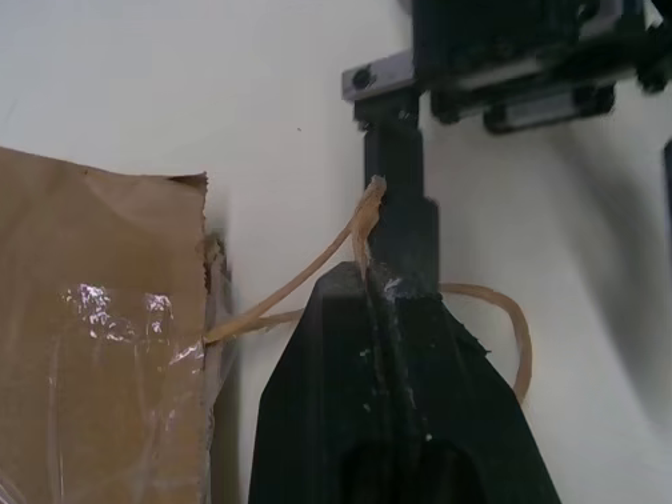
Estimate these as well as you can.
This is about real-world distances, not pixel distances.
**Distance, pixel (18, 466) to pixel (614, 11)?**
7.7 in

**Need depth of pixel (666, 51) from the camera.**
4.6 in

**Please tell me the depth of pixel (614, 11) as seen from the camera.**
4.3 in

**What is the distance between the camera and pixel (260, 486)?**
2.3 in

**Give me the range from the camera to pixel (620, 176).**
6.9 in

